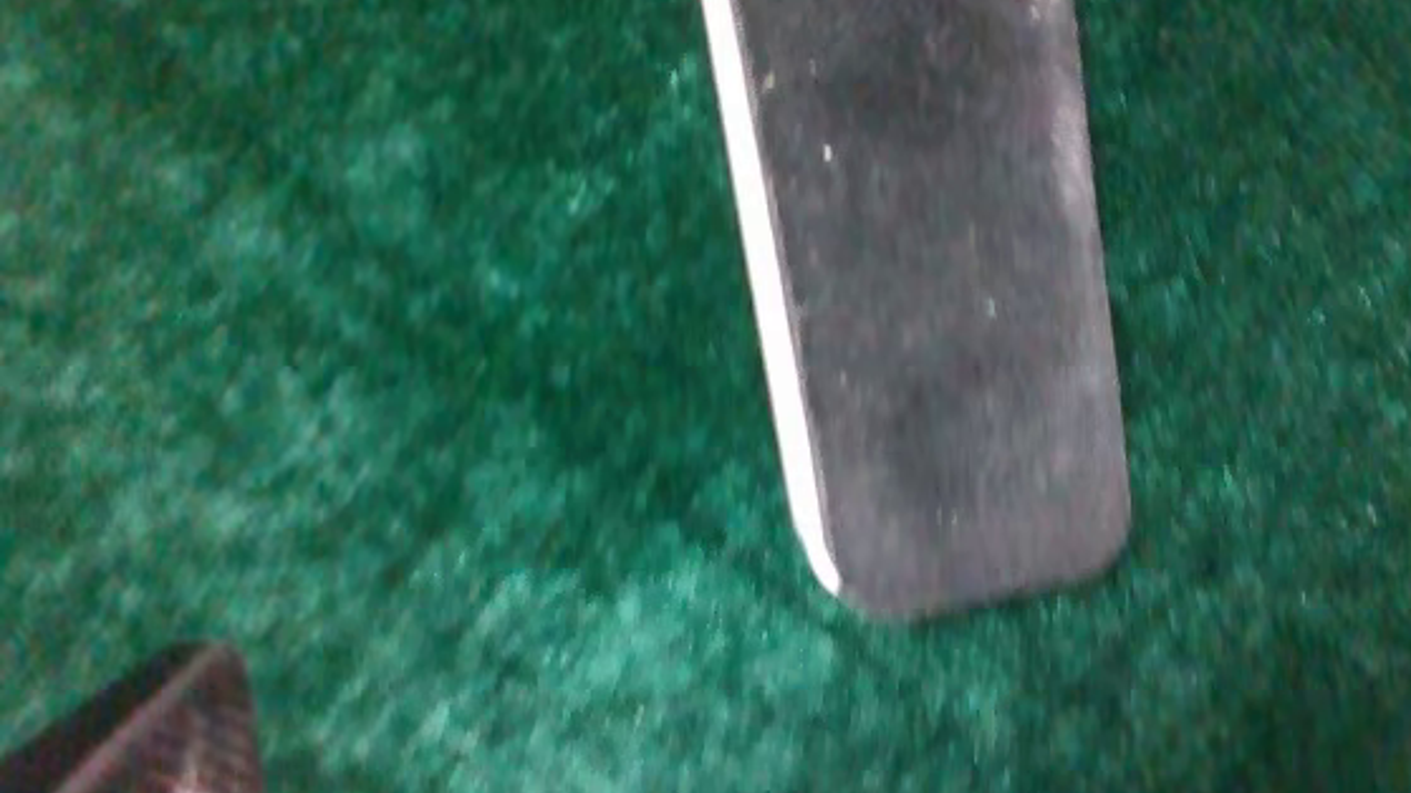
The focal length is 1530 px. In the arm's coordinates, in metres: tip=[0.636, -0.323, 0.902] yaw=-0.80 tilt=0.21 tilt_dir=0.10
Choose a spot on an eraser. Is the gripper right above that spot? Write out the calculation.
Eraser: pixel (920, 226)
Spot straight below the gripper: (679, 289)
Error right in the image ≈ 0.037 m
Error up in the image ≈ 0.016 m
Image right, in the arm's axes = (cos(yaw), sin(yaw)) = (cos(-0.80), sin(-0.80)) = (0.697, -0.717)
Image up, in the arm's axes = (-sin(yaw), cos(yaw)) = (0.717, 0.697)
Move = error right × image right + error up × image up = 0.037 × (0.697, -0.717) + 0.016 × (0.717, 0.697) = (0.037, -0.015) m
New position = tip + move = (0.636, -0.323) + (0.037, -0.015) = (0.673, -0.338) m
Length of the move = √(0.037² + (-0.015)²) = 0.040 m
Lined up (within 0.02 m)? 0.040 ≥ 0.02, so no
